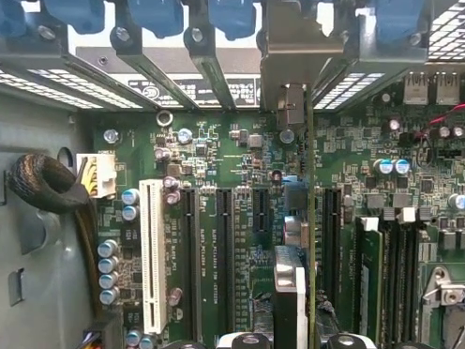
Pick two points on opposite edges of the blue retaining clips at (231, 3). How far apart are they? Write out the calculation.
Physical span ≈ 1.1 cm
Opposite edges: (208, 3), (253, 3)
Span in the image = 253 − 208 = 45 px
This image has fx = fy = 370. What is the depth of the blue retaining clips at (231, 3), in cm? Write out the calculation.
Distance = focal length × physical span ÷ span in the image = 370 × 1.1 ÷ 45 = 9.0 cm
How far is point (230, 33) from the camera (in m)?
0.10
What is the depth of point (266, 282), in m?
0.22
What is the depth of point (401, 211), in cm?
20.5
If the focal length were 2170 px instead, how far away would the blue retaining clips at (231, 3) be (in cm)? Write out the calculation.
Distance = focal length × physical span ÷ span in the image = 2170 × 1.1 ÷ 45 = 53.0 cm
